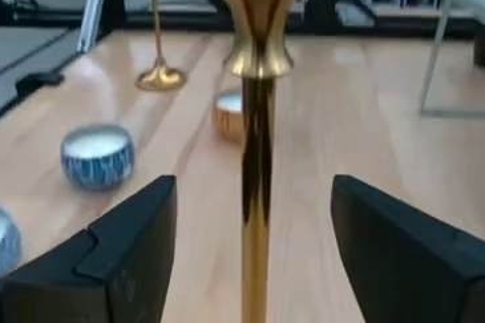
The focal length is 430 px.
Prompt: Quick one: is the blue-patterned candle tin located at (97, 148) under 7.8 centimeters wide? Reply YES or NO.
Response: YES

